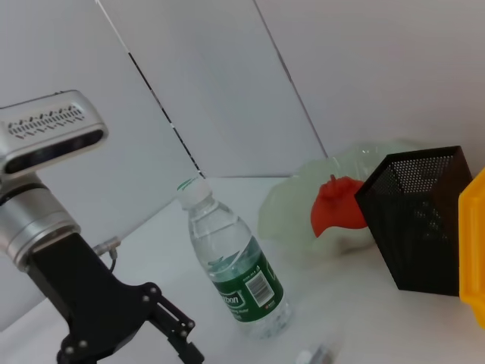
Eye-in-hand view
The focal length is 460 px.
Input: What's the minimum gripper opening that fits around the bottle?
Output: 6 centimetres.
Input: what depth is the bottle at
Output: 44 centimetres.
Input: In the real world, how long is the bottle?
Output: 18 centimetres.
